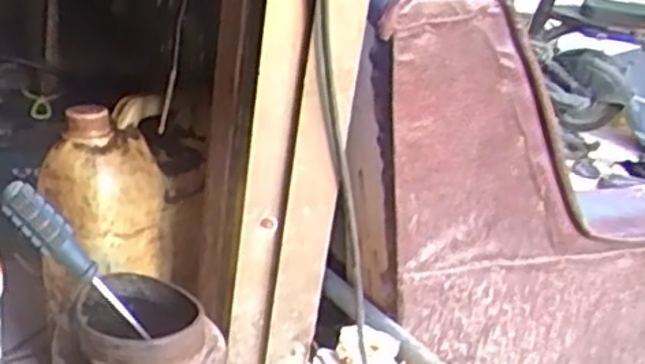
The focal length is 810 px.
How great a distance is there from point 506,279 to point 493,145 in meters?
0.190

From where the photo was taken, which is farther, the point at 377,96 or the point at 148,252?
the point at 377,96

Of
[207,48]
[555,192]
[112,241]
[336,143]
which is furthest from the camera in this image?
[555,192]

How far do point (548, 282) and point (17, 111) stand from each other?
719 mm

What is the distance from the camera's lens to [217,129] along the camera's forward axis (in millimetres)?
687

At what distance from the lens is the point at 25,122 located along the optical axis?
0.983 m

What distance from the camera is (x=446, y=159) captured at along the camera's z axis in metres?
0.942

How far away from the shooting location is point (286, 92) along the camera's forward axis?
62.5 cm

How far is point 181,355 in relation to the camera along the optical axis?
23.12 inches

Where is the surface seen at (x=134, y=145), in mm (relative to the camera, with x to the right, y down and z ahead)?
(-176, -34, 751)

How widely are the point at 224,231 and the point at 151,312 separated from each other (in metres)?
0.094

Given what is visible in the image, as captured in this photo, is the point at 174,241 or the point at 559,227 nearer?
the point at 174,241

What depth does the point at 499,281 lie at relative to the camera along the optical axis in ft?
3.391

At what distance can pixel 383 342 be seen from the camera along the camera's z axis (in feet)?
3.046

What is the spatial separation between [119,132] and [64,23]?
0.480 metres

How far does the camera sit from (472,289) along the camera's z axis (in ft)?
3.351

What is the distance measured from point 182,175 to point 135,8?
36.7 centimetres

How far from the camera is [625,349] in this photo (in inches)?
45.99

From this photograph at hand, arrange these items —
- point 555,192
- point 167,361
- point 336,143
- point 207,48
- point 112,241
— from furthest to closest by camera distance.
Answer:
1. point 555,192
2. point 207,48
3. point 112,241
4. point 336,143
5. point 167,361

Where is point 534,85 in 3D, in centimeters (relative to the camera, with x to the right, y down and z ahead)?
(23.6, -10.7, 92.6)

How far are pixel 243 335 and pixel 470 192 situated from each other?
380 mm

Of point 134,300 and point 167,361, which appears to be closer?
point 167,361

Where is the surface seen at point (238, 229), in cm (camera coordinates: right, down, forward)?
(-7.2, 4.0, 68.3)
